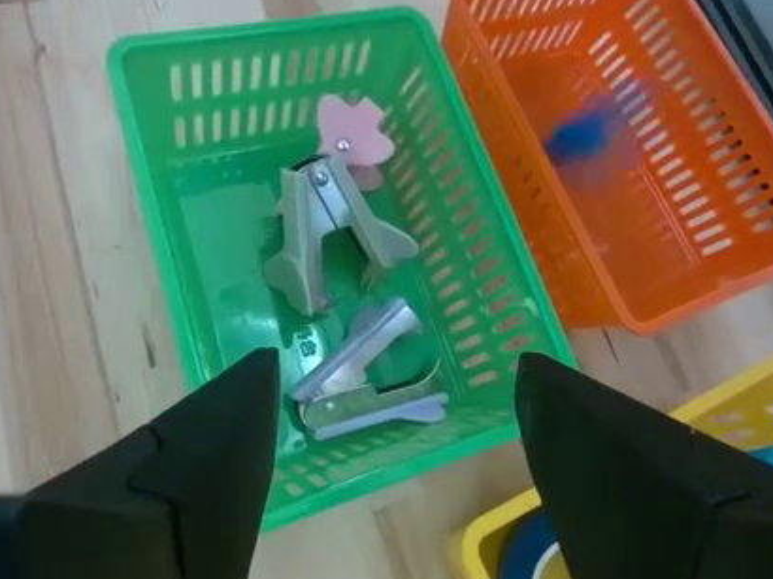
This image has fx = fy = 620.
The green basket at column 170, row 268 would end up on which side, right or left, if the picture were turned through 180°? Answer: Right.
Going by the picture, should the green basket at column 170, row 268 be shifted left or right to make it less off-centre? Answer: Right.
